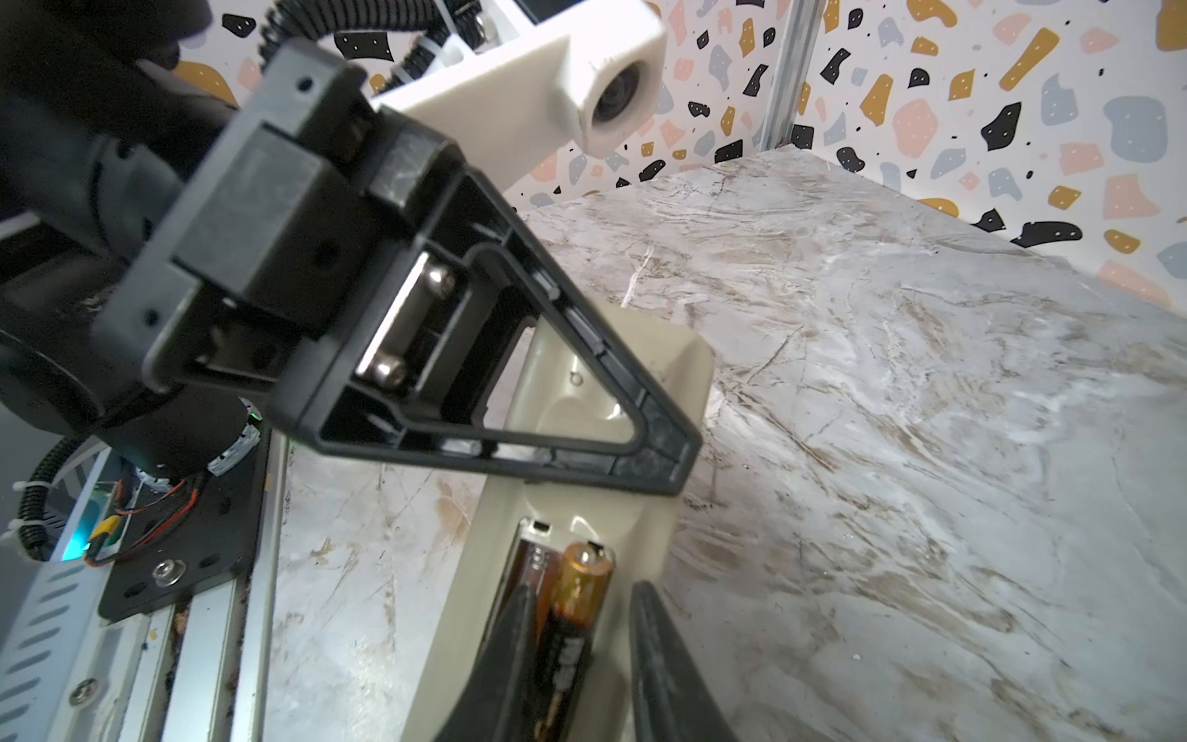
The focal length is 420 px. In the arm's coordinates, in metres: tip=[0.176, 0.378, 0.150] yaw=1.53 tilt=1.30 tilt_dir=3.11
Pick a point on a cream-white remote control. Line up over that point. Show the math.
Cream-white remote control: pixel (635, 523)
Spot straight below the gripper: (579, 604)
Error right in the image ≈ 0.014 m
Error up in the image ≈ 0.013 m
Image right, in the arm's axes = (cos(yaw), sin(yaw)) = (cos(1.53), sin(1.53)) = (0.041, 0.999)
Image up, in the arm's axes = (-sin(yaw), cos(yaw)) = (-0.999, 0.041)
Move = error right × image right + error up × image up = 0.014 × (0.041, 0.999) + 0.013 × (-0.999, 0.041) = (-0.012, 0.015) m
New position = tip + move = (0.176, 0.378) + (-0.012, 0.015) = (0.164, 0.393) m
Distance to move = √((-0.012)² + 0.015²) = 0.019 m
Already lined up (within 0.02 m)? 0.019 < 0.02, so yes
